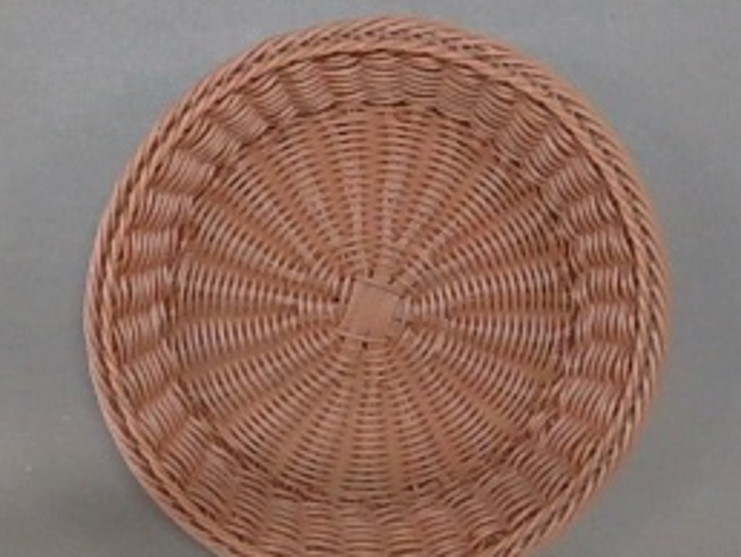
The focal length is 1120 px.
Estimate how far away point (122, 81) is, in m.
0.603
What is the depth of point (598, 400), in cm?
58.0
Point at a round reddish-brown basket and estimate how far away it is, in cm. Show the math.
Position in the image: (380, 308)
Opposite edges: (87, 307), (664, 307)
Size in the image = 664 - 87 = 577 px
True size ≈ 28.9 cm
Depth = focal length * true size / size in the image = 1120 * 28.9 / 577 = 56.1 cm
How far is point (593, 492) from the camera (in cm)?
57.2
